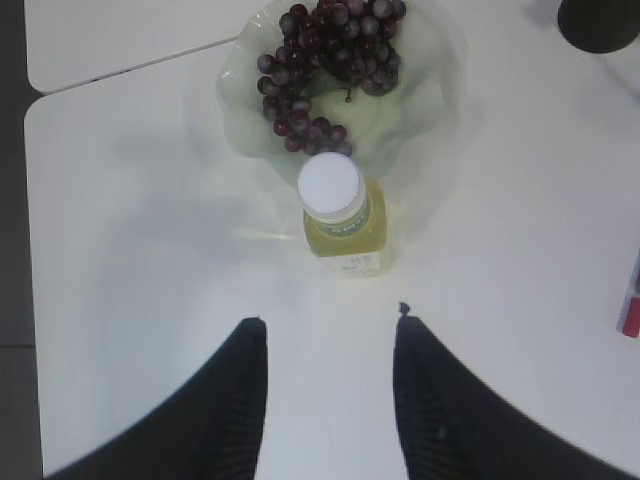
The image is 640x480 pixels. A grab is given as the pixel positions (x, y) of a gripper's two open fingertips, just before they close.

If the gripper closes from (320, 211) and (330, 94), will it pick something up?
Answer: No

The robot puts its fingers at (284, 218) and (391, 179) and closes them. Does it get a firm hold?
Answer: Yes

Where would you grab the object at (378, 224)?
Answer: [[293, 220], [379, 174]]

